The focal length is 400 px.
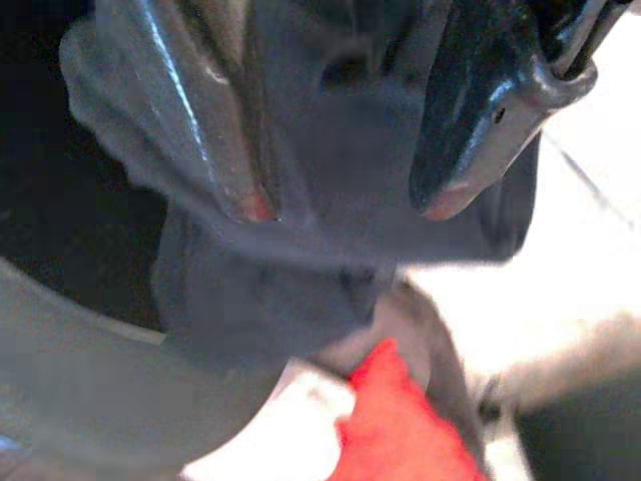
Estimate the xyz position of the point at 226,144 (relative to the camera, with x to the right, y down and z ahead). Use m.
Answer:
(-0.016, -0.017, 0.067)

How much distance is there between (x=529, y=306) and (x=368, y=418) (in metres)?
0.671

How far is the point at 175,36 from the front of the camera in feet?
0.176

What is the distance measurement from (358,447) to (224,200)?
0.689 m

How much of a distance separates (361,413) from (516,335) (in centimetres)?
70.9

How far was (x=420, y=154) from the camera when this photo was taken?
3.80 inches

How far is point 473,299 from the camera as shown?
3.623 feet

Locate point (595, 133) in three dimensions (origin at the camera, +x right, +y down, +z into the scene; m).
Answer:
(0.564, -0.235, 0.812)

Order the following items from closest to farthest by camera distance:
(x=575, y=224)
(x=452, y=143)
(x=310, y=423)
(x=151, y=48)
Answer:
(x=151, y=48), (x=452, y=143), (x=310, y=423), (x=575, y=224)

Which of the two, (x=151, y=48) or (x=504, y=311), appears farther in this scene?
(x=504, y=311)

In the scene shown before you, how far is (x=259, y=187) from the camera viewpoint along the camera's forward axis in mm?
81

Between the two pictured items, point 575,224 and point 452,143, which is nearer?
point 452,143

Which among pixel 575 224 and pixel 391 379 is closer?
pixel 391 379

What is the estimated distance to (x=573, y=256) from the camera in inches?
39.02

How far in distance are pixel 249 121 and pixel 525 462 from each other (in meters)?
1.185

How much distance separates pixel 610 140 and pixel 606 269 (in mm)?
358

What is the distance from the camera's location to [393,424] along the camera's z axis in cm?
66.1

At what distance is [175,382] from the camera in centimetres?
33.4

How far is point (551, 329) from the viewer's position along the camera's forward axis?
1147 mm

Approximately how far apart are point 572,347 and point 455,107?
1.368 metres

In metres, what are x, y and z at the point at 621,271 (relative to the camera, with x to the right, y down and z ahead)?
(0.765, 0.059, 1.006)

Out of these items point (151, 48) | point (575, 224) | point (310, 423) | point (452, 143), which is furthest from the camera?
point (575, 224)

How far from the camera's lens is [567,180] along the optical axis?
0.878 m
